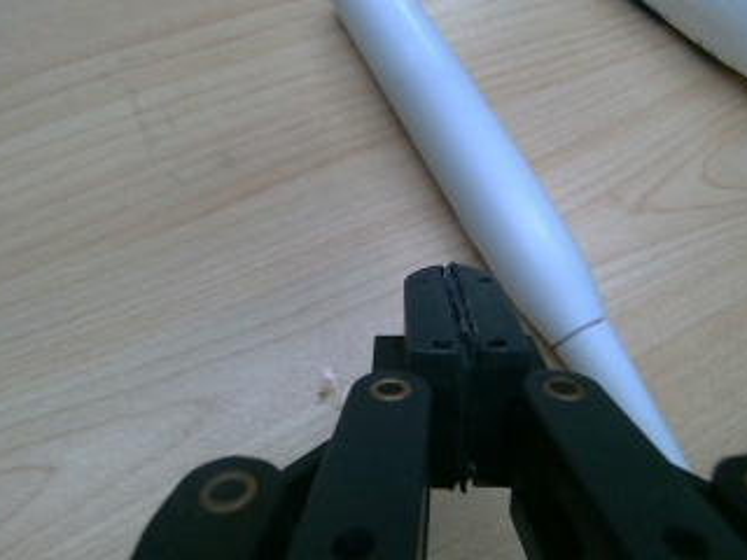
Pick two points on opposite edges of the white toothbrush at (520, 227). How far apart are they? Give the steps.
True size: about 2.3 cm
Edge pixels: (481, 253), (552, 207)
Apparent size = sqrt((552 - 481)^2 + (253 - 207)^2) = 85 px
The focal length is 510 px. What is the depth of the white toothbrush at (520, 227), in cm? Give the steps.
Depth = focal length * true size / apparent size = 510 * 2.3 / 85 = 13.8 cm
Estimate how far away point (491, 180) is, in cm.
14.1
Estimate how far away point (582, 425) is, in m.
0.064
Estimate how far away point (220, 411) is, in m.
0.130
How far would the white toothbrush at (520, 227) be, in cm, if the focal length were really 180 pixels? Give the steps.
Depth = focal length * true size / apparent size = 180 * 2.3 / 85 = 4.9 cm
